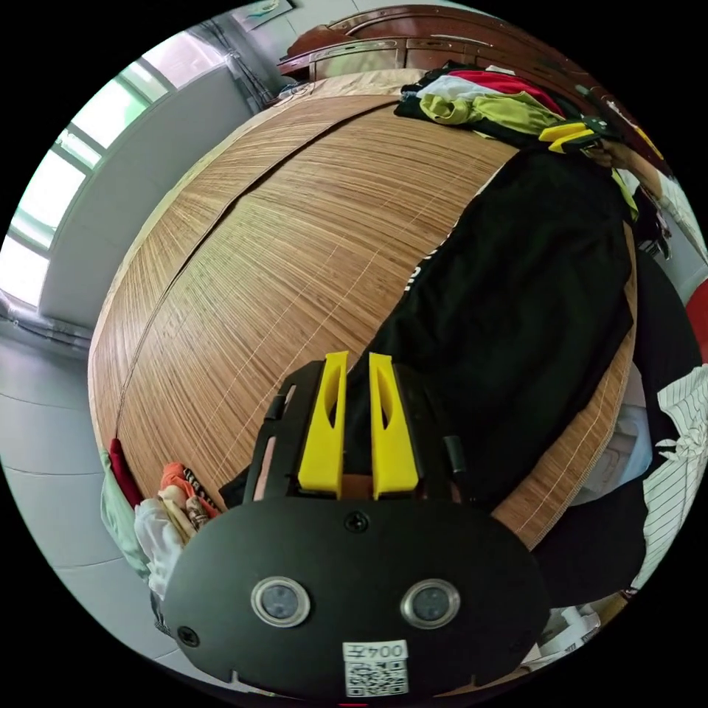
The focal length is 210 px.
What's the camera depth reading for the spot at pixel x=403, y=215? A rough figure will do. Around 25 cm
What's the camera depth reading for the spot at pixel x=480, y=276? A rough figure will do. Around 20 cm
What's the camera depth reading for the spot at pixel x=310, y=317? A rough figure will do. Around 25 cm
What's the camera depth reading for the spot at pixel x=385, y=283? A rough figure will do. Around 24 cm
What's the camera depth reading for the spot at pixel x=404, y=509? A rough figure will do. Around 5 cm
What's the camera depth reading for the spot at pixel x=179, y=405? A rough figure will do. Around 28 cm
How far does the camera sit from the spot at pixel x=206, y=407? A rough figure will do. Around 27 cm
